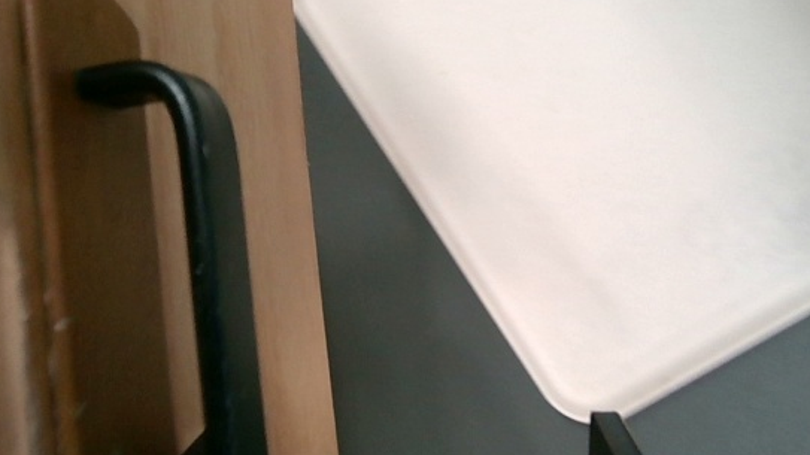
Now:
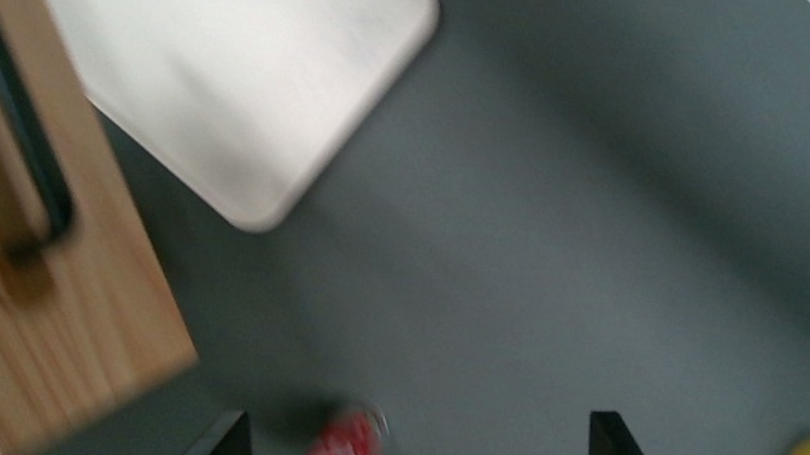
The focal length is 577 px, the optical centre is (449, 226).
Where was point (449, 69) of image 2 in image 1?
out of view
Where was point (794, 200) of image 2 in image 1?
out of view
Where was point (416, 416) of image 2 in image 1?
out of view
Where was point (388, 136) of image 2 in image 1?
out of view
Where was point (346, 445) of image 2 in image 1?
out of view
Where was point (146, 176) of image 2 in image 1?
[450, 297]
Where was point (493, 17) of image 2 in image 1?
out of view
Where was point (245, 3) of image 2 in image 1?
[663, 117]
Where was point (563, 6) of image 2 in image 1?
out of view
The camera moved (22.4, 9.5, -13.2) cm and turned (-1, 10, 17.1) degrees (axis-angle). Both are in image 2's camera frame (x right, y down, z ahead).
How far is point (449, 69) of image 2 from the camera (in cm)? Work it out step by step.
Same point in image 1: out of view, so can't triangulate
Estimated depth ≈ 49.7 cm
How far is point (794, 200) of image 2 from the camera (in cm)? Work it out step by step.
Same point in image 1: out of view, so can't triangulate
Estimated depth ≈ 48.6 cm
